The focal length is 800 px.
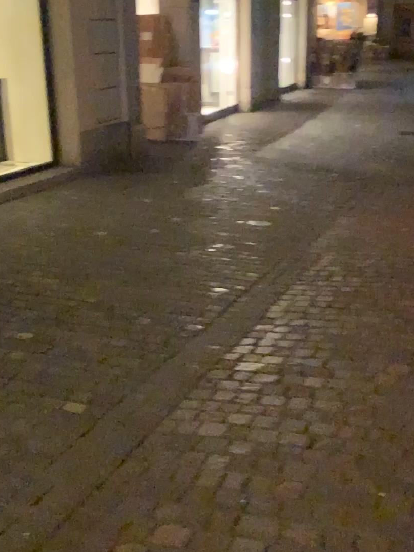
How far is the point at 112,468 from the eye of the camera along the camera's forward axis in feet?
9.33

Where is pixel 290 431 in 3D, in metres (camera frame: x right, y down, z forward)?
(0.32, 0.59, 3.03)

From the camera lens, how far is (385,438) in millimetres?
2924

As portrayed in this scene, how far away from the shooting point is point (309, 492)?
2605 millimetres

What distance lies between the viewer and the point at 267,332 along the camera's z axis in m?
4.08

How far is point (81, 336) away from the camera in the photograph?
4102 mm

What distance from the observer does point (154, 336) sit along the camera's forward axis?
410cm

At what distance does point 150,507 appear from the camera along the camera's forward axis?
8.49 feet

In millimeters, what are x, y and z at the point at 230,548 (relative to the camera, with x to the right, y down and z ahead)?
(67, 794, 2331)

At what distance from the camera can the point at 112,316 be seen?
4.37m

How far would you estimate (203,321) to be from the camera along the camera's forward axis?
429 centimetres
